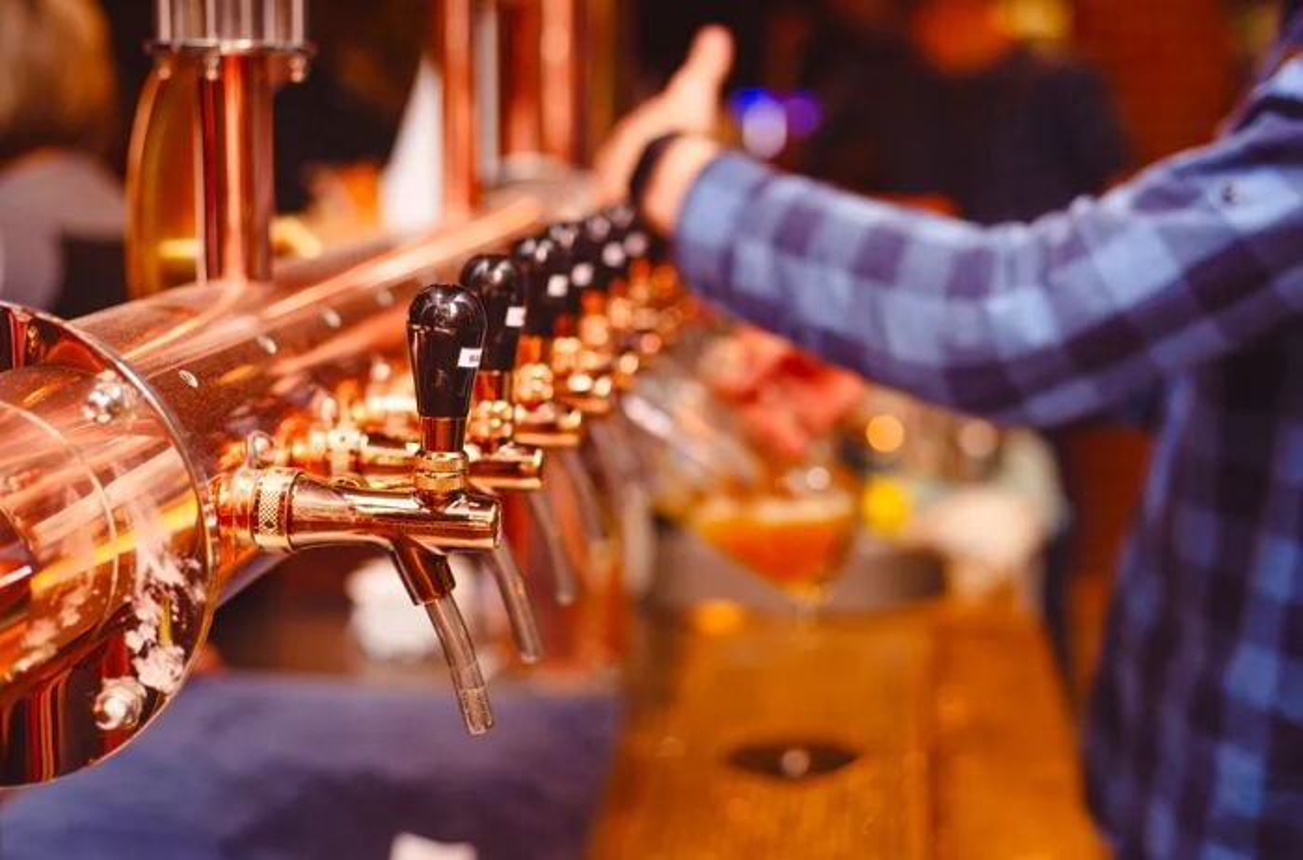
The depth of the copper pipe at pixel (237, 166) is 5 feet.
Out of the tap lever at pixel (445, 362) and the dark wristband at pixel (648, 168), the one further from the camera is the dark wristband.
The z-distance from the camera to the shirt cuff at pixel (715, 220) is 7 feet.
